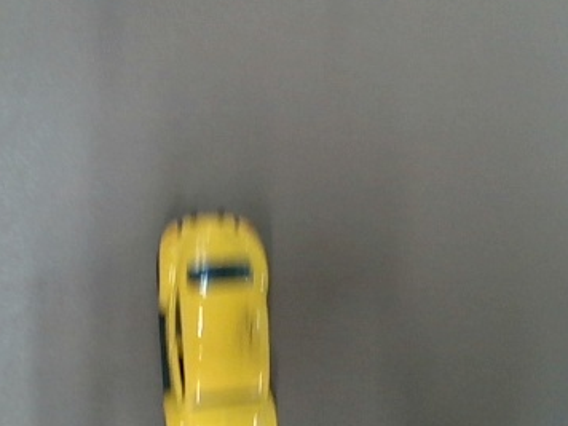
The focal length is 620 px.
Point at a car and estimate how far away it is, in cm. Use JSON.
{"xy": [216, 367], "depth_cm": 22.5}
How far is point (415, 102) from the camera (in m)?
0.284
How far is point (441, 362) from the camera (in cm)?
29.2
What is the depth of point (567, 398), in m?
0.305
